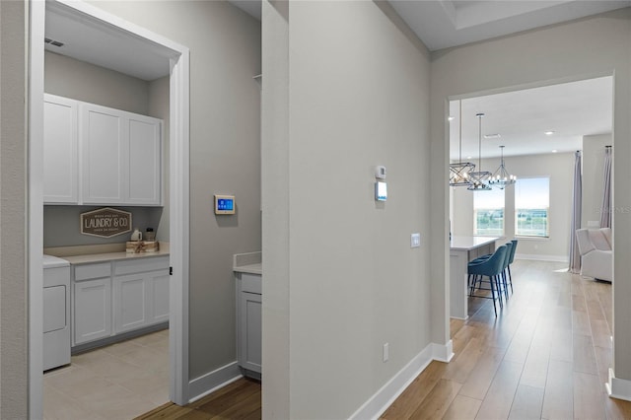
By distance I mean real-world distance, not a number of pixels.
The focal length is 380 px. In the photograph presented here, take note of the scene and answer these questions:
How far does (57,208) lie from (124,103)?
1482mm

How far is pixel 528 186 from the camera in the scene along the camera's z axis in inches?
416

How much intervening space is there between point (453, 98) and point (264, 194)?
2.38 metres

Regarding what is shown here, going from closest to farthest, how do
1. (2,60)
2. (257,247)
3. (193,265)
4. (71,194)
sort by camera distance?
1. (2,60)
2. (193,265)
3. (257,247)
4. (71,194)

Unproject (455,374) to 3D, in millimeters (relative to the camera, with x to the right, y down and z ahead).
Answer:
(1151, 1344, 3104)

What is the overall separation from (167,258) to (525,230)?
32.6 ft

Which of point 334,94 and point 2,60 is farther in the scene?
point 334,94

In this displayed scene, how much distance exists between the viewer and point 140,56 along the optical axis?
413cm

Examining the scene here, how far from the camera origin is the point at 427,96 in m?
3.39

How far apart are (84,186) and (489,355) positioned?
171 inches

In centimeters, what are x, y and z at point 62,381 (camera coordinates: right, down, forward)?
(-203, 137, 304)

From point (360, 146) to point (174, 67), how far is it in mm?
1423

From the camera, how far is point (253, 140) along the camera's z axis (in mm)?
3193

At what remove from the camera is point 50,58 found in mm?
3918

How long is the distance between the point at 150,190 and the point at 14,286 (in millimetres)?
3715

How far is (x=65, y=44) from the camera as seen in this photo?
379 cm

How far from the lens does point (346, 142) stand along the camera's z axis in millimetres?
2170

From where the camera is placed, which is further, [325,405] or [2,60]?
[325,405]

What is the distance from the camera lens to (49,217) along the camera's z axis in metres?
3.91

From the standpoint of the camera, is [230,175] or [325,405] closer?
[325,405]

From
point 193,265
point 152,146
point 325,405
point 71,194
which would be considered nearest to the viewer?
point 325,405

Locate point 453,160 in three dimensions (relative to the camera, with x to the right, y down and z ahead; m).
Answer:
(4.17, -1.51, 11.49)

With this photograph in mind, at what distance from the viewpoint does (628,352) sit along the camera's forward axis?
8.70 feet
